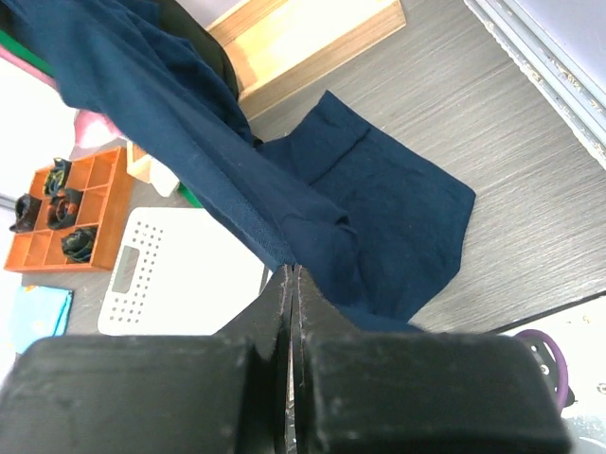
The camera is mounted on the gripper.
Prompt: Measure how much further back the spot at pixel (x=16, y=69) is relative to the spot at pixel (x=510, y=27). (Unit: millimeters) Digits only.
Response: 243

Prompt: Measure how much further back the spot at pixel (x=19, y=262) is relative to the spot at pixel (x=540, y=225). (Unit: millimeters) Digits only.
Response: 462

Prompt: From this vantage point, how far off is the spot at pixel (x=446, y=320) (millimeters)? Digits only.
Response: 424

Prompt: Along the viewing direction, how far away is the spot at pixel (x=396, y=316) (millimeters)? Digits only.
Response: 445

